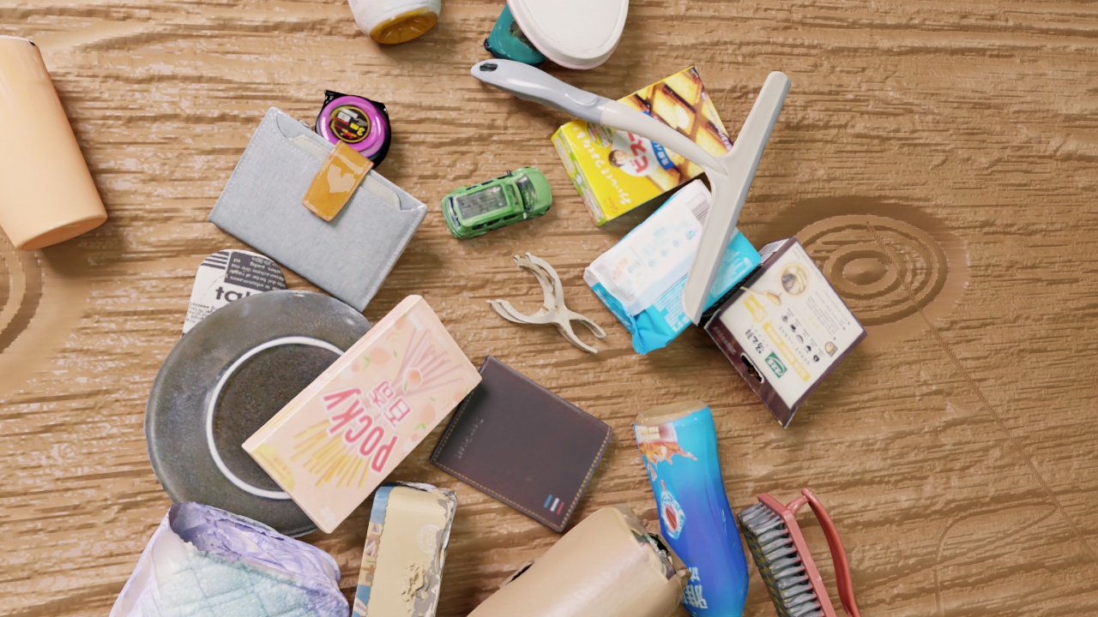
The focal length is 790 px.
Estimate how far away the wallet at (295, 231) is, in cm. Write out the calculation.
Edges: (237, 163), (398, 259)
Real size ≈ 13.6 cm
Size in the image = √((398 − 237)² + (259 − 163)²) = 187 px
Depth = focal length × real size / size in the image = 790 × 13.6 / 187 = 57.5 cm
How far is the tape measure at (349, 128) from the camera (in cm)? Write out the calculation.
Edges: (316, 118), (391, 141)
Real size ≈ 5.9 cm
Size in the image = √((391 − 316)² + (141 − 118)²) = 78 px
Depth = focal length × real size / size in the image = 790 × 5.9 / 78 = 59.8 cm
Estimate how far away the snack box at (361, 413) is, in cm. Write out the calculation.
Edges: (284, 490), (449, 332)
Real size ≈ 16.2 cm
Size in the image = √((449 − 284)² + (490 − 332)²) = 228 px
Depth = focal length × real size / size in the image = 790 × 16.2 / 228 = 56.1 cm
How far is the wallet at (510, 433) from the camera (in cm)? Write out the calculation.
Edges: (456, 409), (588, 483)
Real size ≈ 12.1 cm
Size in the image = √((588 − 456)² + (483 − 409)²) = 151 px
Depth = focal length × real size / size in the image = 790 × 12.1 / 151 = 63.3 cm
